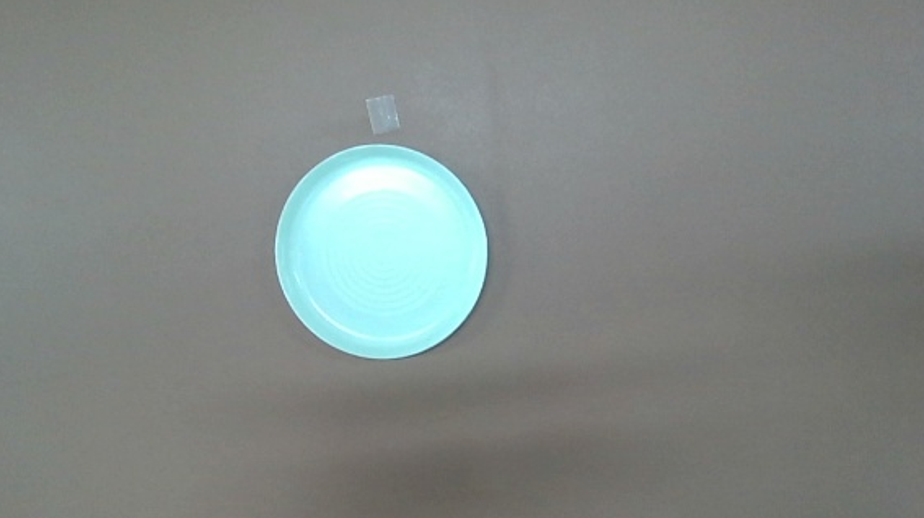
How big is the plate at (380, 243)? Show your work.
Real span ≈ 18.4 cm
Opposite edges: (381, 145), (381, 357)
Span in the image = 357 - 145 = 212 px
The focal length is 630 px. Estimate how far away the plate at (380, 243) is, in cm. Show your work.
Distance = focal length * real span / span in the image = 630 * 18.4 / 212 = 54.7 cm
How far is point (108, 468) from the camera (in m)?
0.606
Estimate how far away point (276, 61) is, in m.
0.536
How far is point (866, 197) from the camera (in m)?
0.535
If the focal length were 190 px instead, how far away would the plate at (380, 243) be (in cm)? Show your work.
Distance = focal length * real span / span in the image = 190 * 18.4 / 212 = 16.5 cm
